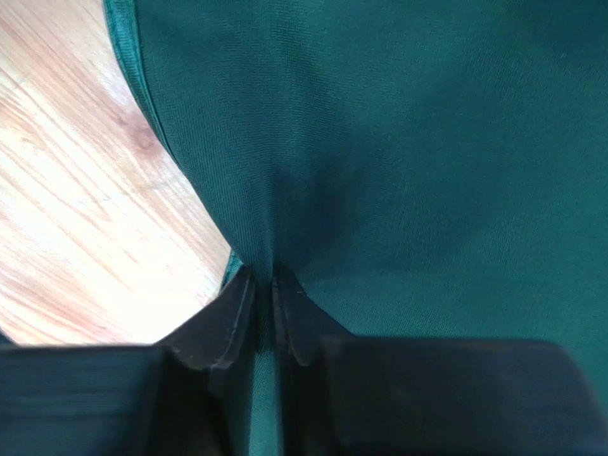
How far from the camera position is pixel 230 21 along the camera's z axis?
0.118m

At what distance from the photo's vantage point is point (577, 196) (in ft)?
0.463

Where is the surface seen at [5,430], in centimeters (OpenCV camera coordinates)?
(-2.2, 1.5, 2.8)

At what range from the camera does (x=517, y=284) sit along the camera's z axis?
0.506 feet

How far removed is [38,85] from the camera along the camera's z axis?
12.7 cm

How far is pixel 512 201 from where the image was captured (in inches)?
5.57

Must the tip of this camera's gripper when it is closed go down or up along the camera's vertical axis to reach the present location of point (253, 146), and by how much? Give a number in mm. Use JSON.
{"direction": "up", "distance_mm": 43}

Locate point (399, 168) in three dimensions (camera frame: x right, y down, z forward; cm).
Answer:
(3.1, -1.9, 13.6)

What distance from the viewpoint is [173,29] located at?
118 mm

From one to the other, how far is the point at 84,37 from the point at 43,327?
12.1 centimetres

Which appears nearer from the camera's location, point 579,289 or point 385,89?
point 385,89

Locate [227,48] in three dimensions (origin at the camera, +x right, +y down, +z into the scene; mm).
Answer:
(-23, -54, 121)

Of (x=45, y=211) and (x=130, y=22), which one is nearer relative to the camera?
(x=130, y=22)

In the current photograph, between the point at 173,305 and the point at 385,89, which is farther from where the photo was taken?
the point at 173,305

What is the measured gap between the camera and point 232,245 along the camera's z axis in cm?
14.3

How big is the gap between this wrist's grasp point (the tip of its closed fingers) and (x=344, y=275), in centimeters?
3.0

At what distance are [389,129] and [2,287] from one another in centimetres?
16.5

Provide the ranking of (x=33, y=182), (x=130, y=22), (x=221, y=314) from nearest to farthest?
(x=221, y=314) < (x=130, y=22) < (x=33, y=182)

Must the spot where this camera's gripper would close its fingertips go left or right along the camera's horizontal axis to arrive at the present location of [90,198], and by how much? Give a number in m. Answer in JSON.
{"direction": "left", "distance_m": 0.063}

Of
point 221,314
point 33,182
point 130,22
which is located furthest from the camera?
point 33,182

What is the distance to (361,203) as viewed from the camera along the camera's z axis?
0.140 m

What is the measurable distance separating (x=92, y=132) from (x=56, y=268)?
0.060 metres

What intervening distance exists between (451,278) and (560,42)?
0.263 ft

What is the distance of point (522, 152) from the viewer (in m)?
0.136

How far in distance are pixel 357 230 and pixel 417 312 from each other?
43mm

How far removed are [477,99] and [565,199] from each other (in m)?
0.046

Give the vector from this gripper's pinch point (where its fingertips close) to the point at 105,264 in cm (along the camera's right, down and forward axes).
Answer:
(-6.2, -0.2, 0.4)
